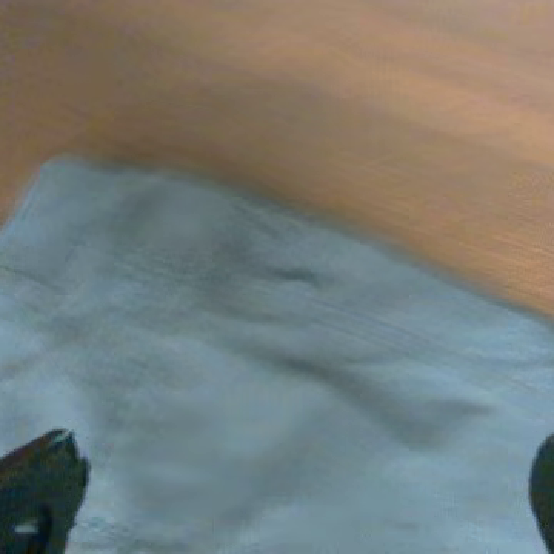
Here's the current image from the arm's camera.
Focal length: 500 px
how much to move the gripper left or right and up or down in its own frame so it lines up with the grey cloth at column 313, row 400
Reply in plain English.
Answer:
It's 0.3 centimeters to the right and 9.0 centimeters down in the gripper's frame.
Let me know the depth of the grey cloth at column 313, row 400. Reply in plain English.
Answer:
Roughly 25.0 centimeters from the viewpoint.
